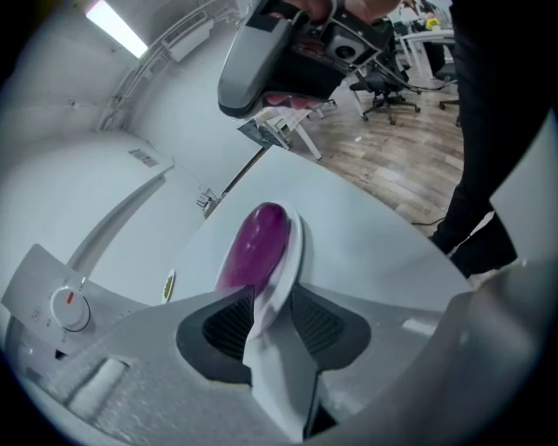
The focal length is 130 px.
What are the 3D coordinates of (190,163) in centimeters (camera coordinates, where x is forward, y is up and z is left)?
(263.7, 132.8, 202.4)

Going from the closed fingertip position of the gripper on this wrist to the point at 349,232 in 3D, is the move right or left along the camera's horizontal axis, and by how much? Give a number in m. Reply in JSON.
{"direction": "right", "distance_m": 0.053}

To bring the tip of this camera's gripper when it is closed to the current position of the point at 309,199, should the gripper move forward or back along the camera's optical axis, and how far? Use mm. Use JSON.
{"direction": "forward", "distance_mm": 42}

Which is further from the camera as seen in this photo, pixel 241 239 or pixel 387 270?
pixel 241 239

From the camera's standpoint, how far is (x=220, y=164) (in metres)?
2.90

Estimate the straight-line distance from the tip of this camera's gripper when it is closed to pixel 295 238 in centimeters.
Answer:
3.8

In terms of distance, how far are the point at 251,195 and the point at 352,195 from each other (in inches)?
7.86

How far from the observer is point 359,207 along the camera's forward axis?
105 millimetres

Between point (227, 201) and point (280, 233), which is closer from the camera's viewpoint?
point (280, 233)

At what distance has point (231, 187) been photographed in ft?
10.56

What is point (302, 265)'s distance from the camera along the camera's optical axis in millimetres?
117

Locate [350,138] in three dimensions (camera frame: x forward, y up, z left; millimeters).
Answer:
(1167, 864, -792)

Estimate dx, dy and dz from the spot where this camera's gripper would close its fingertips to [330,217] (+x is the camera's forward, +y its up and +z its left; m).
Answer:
(0.012, 0.056, -0.044)

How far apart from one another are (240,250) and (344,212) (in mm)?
104

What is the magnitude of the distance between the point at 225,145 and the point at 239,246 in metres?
3.33

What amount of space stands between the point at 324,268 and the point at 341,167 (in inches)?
49.68

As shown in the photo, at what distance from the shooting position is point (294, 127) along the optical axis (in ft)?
3.71

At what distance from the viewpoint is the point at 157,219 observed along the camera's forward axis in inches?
55.35

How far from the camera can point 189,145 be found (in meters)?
2.42

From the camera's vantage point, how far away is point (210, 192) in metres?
3.01

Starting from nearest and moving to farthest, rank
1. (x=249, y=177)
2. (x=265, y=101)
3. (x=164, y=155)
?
(x=265, y=101) → (x=249, y=177) → (x=164, y=155)

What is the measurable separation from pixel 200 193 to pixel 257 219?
3.17m

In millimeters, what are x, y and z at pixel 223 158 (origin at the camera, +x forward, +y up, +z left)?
(2851, 1472, 1263)

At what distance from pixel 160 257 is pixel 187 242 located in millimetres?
481

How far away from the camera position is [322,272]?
10.2cm

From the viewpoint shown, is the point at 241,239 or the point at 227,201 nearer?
the point at 241,239

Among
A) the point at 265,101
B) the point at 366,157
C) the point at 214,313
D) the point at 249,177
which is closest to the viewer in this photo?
the point at 214,313
